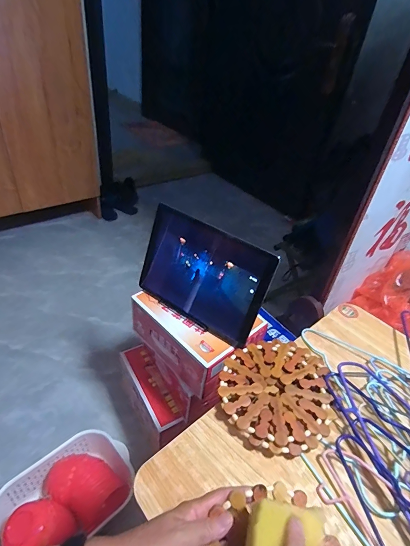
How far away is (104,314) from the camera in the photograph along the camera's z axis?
133.2 cm

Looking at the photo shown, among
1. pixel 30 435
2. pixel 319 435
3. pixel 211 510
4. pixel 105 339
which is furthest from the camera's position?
pixel 105 339

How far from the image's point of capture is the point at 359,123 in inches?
66.89

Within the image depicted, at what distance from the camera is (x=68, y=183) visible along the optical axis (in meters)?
1.66

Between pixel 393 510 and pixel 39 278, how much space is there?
137.5 cm

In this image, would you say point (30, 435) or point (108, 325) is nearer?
point (30, 435)

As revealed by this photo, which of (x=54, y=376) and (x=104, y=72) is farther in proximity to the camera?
(x=104, y=72)

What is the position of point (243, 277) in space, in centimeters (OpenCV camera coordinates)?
(7.9, 0.9, 67.4)

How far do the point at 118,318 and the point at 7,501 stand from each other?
673 mm

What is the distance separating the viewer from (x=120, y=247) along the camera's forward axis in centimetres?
167.9

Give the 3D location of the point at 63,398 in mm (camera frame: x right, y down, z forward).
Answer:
(-436, 388, 1025)

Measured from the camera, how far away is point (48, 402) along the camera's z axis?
1015mm

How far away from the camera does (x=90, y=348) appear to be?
3.872 ft

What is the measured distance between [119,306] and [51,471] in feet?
2.17

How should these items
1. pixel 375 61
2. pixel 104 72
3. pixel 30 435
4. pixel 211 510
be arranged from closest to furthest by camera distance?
pixel 211 510, pixel 30 435, pixel 375 61, pixel 104 72

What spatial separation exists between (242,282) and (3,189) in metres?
1.14

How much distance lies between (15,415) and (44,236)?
34.57 inches

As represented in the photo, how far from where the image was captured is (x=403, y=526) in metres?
0.39

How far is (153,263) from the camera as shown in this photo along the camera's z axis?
0.78 m

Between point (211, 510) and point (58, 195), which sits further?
point (58, 195)

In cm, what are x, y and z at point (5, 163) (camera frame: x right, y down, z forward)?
(-72.9, -40.0, 121.5)

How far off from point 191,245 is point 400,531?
1.848 ft

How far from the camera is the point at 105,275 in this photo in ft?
4.93
